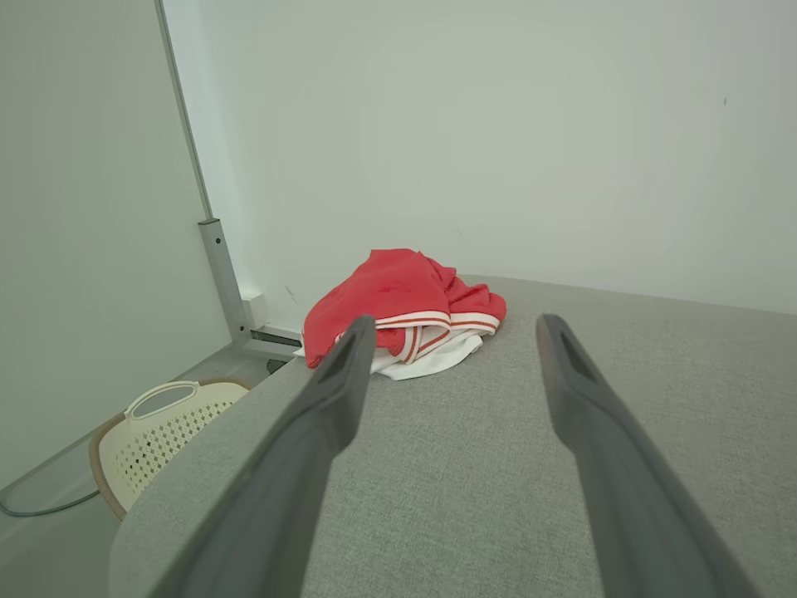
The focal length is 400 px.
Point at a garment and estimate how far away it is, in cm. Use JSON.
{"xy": [430, 310], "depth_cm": 38.1}
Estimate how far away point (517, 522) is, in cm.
25.0
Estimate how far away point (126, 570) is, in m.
0.248
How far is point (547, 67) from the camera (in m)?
0.618
